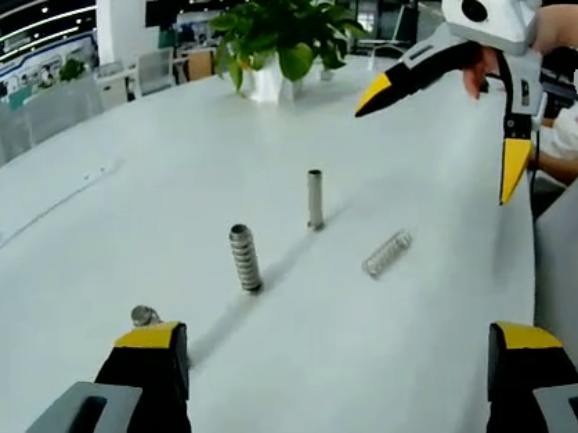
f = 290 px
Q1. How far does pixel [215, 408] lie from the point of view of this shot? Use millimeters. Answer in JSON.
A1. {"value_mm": 143}

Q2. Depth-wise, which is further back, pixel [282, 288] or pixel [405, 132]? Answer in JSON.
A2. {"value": "pixel [405, 132]"}

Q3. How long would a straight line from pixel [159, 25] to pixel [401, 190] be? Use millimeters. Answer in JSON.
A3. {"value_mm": 3886}

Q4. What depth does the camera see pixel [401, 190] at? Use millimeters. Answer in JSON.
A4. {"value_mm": 318}

